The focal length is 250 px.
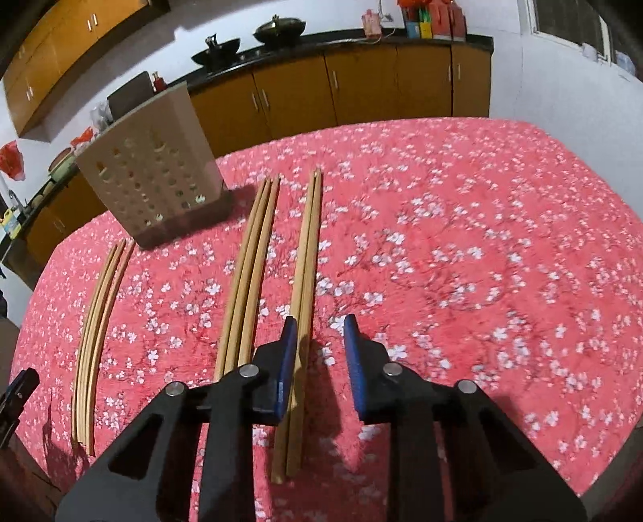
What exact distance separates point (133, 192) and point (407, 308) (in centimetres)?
26.0

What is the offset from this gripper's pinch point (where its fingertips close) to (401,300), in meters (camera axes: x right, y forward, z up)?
(0.048, 0.017, 0.012)

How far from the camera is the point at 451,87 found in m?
1.110

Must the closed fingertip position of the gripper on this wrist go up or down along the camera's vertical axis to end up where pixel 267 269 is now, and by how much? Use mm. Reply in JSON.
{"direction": "up", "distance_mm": 30}

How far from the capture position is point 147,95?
1.160m

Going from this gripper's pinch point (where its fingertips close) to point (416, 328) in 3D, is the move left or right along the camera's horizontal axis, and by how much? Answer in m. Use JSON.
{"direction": "right", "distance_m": 0.054}

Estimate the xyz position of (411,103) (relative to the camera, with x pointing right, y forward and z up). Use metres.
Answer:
(0.539, 1.197, 0.940)

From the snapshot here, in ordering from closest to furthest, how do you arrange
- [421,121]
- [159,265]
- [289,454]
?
[289,454] → [159,265] → [421,121]

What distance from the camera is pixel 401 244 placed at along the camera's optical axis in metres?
0.175

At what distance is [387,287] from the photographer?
6.07 inches

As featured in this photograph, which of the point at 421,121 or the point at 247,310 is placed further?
the point at 421,121

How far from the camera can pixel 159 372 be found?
0.139 meters

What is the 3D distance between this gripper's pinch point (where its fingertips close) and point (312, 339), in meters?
0.017

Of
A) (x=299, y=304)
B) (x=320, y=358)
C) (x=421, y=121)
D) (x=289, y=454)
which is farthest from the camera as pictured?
(x=421, y=121)

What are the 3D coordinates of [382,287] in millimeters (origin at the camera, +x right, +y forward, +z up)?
(39, 155, -17)

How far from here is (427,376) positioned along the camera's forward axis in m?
0.113

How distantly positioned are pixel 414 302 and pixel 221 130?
1377 mm

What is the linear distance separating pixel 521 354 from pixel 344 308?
0.118 metres

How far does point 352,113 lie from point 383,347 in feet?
4.684

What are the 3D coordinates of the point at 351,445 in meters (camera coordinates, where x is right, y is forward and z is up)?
(0.015, 0.099, -0.093)

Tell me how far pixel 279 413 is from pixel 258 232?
0.166 m

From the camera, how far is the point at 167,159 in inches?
6.91

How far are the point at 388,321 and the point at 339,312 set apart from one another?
0.031 meters

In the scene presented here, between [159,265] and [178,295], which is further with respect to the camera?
[159,265]

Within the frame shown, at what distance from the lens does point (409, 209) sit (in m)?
0.198

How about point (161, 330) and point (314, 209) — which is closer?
point (161, 330)

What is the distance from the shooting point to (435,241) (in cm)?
17.2
